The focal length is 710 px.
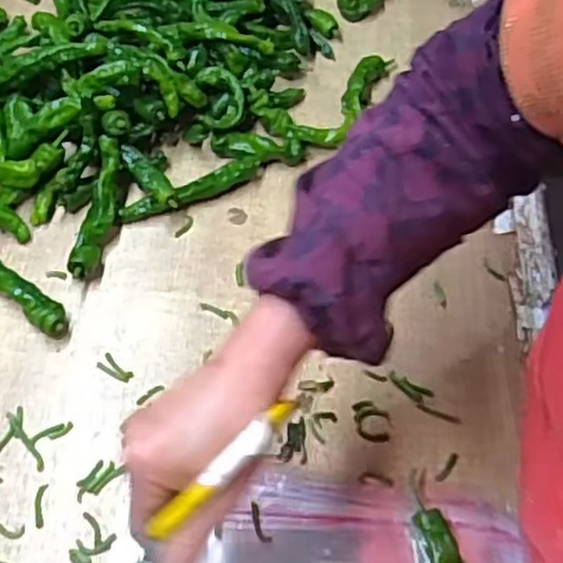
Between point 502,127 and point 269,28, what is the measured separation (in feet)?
1.430

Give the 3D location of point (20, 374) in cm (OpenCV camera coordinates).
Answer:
(-21.4, 7.6, 57.9)

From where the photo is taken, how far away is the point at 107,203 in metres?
0.628

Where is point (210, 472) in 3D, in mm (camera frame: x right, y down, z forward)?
(-36, 91, 366)

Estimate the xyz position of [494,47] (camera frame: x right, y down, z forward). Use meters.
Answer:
(0.112, -0.125, 0.380)

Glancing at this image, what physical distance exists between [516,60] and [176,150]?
0.400 meters

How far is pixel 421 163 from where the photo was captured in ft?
1.307

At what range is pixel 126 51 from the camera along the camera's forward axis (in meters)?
0.661

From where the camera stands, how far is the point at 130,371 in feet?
1.918

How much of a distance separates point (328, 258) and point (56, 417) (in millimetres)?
300

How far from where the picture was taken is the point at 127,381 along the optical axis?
22.89 inches

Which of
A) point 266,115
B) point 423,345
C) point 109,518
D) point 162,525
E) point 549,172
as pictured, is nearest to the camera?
point 162,525

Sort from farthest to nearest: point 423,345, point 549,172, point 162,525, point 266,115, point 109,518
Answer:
point 266,115 → point 423,345 → point 109,518 → point 549,172 → point 162,525

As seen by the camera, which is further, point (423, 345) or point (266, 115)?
point (266, 115)

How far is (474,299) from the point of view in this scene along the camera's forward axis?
0.636 m

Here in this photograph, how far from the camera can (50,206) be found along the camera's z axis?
25.14 inches

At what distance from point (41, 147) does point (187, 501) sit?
1.285 ft

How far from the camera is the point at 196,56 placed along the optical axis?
70.4 centimetres

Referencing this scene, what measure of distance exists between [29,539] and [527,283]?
0.436m

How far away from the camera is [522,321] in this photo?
2.053ft

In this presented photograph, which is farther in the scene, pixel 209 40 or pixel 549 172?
pixel 209 40

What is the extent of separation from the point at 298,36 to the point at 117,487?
48.0 centimetres

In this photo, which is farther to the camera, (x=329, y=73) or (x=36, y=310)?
(x=329, y=73)
